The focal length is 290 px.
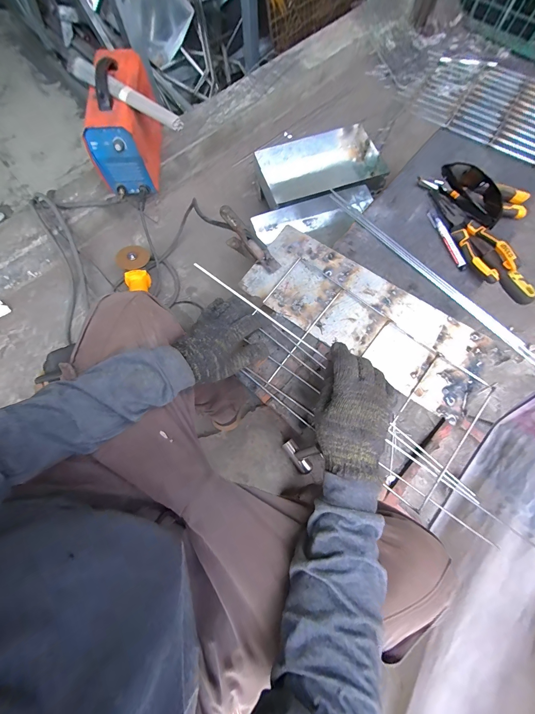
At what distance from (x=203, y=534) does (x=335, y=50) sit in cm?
166.9

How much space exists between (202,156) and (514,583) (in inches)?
56.93

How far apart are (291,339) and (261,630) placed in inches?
14.75

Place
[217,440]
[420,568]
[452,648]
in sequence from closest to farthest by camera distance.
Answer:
[420,568] < [452,648] < [217,440]

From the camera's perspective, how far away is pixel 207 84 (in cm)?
144.6

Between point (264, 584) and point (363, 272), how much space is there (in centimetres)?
48.5

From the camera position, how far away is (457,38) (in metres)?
1.261

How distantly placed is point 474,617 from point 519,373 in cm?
66.9

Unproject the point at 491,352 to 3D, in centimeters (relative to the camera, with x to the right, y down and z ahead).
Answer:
(36.1, -0.8, 47.2)

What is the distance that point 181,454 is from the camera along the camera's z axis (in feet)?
1.357

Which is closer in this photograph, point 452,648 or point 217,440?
point 452,648

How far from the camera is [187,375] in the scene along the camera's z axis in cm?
41.6

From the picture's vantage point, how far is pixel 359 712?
0.781 ft

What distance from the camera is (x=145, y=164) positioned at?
0.817 m

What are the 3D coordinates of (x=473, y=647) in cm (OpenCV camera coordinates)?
(34.8, 49.0, 49.6)

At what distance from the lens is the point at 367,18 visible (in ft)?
3.944

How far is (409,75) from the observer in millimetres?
1207

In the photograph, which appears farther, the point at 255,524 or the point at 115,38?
the point at 115,38

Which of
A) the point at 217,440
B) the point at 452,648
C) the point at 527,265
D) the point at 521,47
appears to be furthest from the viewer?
the point at 521,47

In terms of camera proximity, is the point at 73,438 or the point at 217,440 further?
the point at 217,440

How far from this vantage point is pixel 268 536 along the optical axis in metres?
0.371

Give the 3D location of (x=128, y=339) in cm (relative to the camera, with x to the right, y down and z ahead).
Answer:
(-20.6, -2.6, 43.3)

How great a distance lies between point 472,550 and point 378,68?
1.679 meters
